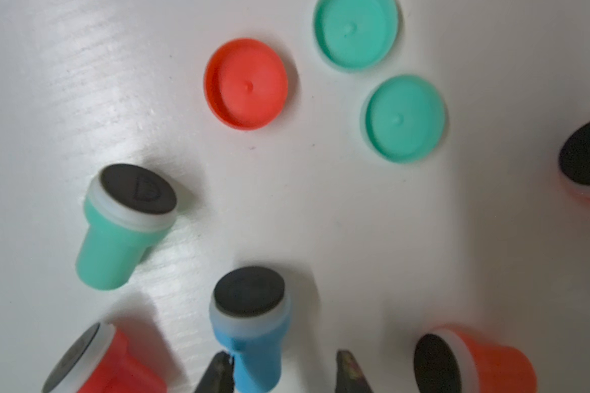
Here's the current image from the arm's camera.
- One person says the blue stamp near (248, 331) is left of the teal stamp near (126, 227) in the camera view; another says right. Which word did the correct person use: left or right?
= right
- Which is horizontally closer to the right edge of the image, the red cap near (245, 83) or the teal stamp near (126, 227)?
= the red cap
